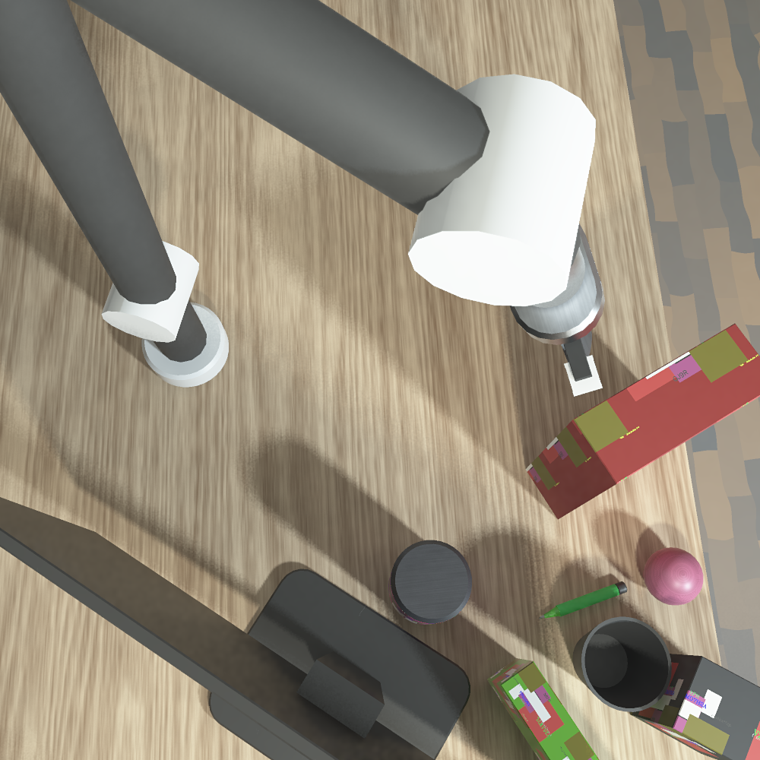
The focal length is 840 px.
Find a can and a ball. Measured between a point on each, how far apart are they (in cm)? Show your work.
Can: pixel (429, 582), depth ≈ 75.4 cm
Ball: pixel (673, 576), depth ≈ 81.2 cm
Offset in the image plane ≈ 24.0 cm
Depth offset = 81.2 − 75.4 = 5.8 cm
Distance = √(offset in the image plane² + depth offset²) = √(24.0² + 5.8²) = 24.7 cm
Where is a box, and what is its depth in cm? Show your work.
Position in the image: (647, 420)
Edge pixels: (627, 387), (666, 452)
Size in pixels = √((666 − 627)² + (452 − 387)²) = 76 px
True size ≈ 6.1 cm
Depth = focal length × true size ÷ size in pixels = 840 × 6.1 ÷ 76 = 67.4 cm
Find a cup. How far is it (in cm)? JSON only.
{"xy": [624, 663], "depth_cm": 83.7}
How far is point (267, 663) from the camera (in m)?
0.636
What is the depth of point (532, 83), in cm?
34.3
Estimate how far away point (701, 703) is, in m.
0.714
